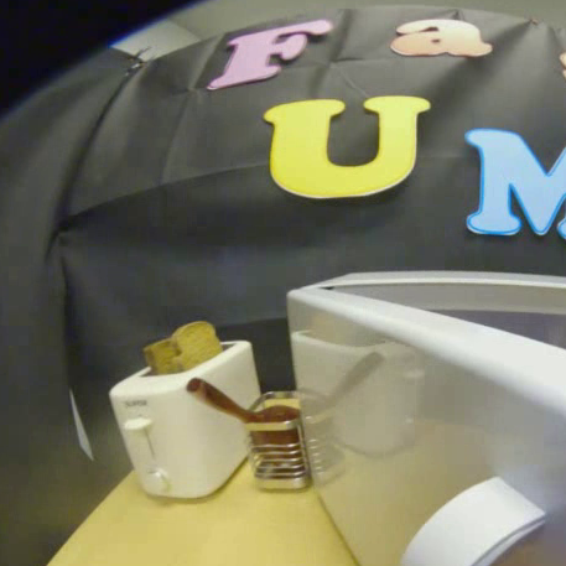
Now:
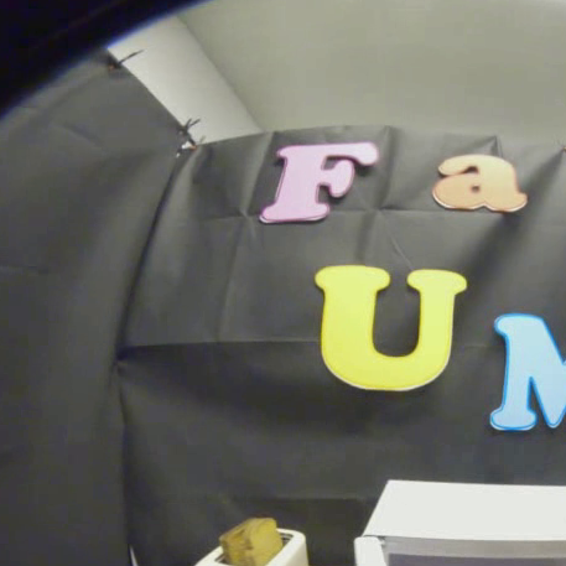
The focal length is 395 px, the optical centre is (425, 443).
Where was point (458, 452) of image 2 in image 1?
[432, 258]
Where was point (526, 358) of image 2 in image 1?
[504, 167]
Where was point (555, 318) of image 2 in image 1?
[533, 137]
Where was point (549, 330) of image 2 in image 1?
[527, 144]
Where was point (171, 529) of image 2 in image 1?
hidden
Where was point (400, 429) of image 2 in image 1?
[363, 237]
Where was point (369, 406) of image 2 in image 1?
[326, 219]
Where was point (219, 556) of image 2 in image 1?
[146, 373]
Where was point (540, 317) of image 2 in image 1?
[516, 133]
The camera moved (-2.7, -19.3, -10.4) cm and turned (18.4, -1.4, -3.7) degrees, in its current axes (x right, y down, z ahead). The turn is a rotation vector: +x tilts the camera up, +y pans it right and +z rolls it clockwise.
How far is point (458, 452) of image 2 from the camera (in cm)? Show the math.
Match in image 1: (432, 258)
Lens distortion: too large to triangulate
Depth by eye ≈ 96.0 cm
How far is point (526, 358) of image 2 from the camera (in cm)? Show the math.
Match in image 1: (504, 167)
Lens distortion: too large to triangulate
Depth by eye ≈ 96.3 cm
